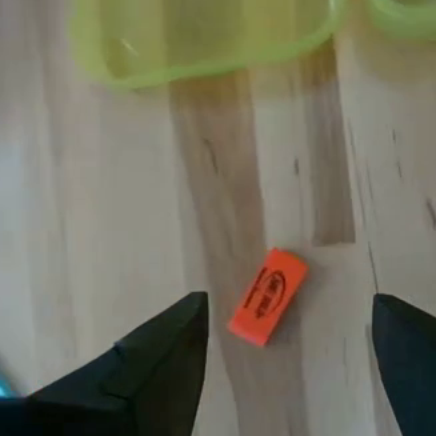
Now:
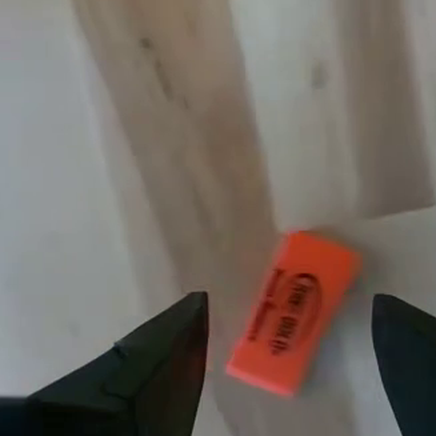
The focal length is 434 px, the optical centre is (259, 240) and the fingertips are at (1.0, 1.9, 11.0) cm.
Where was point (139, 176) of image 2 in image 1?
[194, 213]
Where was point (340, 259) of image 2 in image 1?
[298, 267]
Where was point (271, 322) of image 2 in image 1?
[257, 298]
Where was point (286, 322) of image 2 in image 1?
[265, 299]
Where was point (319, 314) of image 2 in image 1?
[283, 296]
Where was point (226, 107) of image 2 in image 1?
[245, 179]
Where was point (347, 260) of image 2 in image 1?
[301, 268]
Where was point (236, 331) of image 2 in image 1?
[237, 301]
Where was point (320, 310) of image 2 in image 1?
[284, 294]
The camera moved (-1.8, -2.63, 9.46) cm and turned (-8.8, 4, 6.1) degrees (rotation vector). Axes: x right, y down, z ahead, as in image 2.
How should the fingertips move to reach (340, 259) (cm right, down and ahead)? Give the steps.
Same point in image 1: (298, 267)
Lens distortion: small
Without the rotation = (298, 267) rotated by (8.8, -4, -6.1) degrees = (267, 198)
Parallax in x = 267 - 340 = -73 px
Pixels from centre = 267 - 259 = 8 px
Depth = (focal length * move right - pixels from centre * move ahead) / parallax = (434 * (-1.8) - 8 * 9.46) / (-73) = (-781.2 - 75.68) / (-73) = -856.88 / (-73) = 11.7 cm
Right of the camera = (x - centre x) * depth / focal length = (340 - 259) * 11.7 / 434 = 2.2 cm
Down from the camera = (y - centre y) * depth / focal length = (259 - 240) * 11.7 / 434 = 0.5 cm
From the fingertips = (right, down, depth) - fingertips = (2.2, 0.5, 11.7) - (1.0, 1.9, 11.0) = (1.2, -1.4, 0.7) cm
Is that point where the fingertips would close? maybe
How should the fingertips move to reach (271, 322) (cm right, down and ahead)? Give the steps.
Same point in image 1: (257, 298)
Lens distortion: small
Without the rotation = (257, 298) rotated by (8.8, -4, -6.1) degrees = (229, 233)
Parallax in y = 233 - 322 = -89 px
Pixels from centre = 233 - 240 = -7 px
Depth = (focal length * move down - pixels from centre * move ahead) / parallax = (434 * (-2.63) - (-7) * 9.46) / (-89) = (-1141.42 - (-66.22)) / (-89) = -1075.2 / (-89) = 12.1 cm
Right of the camera = (x - centre x) * depth / focal length = (271 - 259) * 12.1 / 434 = 0.3 cm
Down from the camera = (y - centre y) * depth / focal length = (322 - 240) * 12.1 / 434 = 2.3 cm
From the fingertips = (right, down, depth) - fingertips = (0.3, 2.3, 12.1) - (1.0, 1.9, 11.0) = (-0.7, 0.4, 1.1) cm
Is that point where the fingertips would close? maybe
